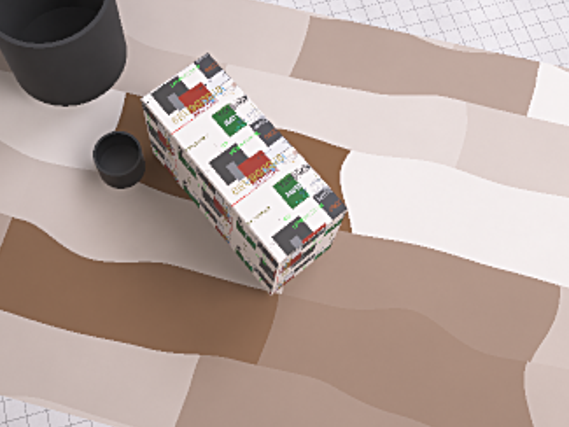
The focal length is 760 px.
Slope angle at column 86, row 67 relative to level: 90 deg
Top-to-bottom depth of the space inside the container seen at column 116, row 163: 1.8 cm
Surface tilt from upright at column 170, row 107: 90 deg
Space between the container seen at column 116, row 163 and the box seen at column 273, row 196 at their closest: 0.7 cm
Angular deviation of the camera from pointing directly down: 18 deg
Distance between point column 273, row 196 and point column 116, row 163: 13.3 cm
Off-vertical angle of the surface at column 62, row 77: 0 deg
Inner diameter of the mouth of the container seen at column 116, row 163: 2.8 cm
